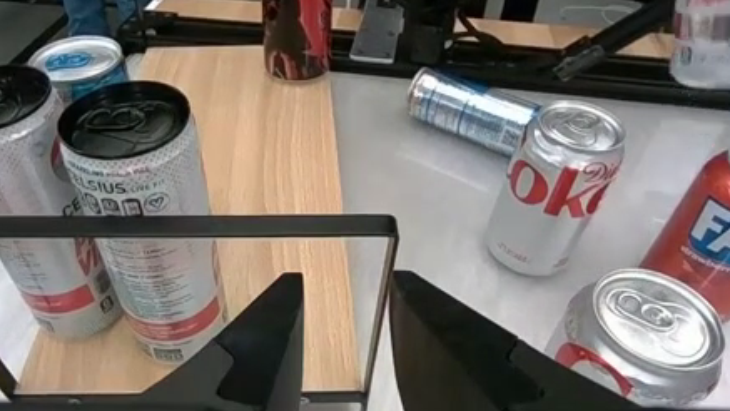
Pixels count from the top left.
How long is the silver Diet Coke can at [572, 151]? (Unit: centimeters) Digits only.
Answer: 12.7
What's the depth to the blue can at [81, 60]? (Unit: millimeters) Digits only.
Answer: 304
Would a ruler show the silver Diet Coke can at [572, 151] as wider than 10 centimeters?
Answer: No
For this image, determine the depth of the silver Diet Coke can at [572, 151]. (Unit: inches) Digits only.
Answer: 13.1
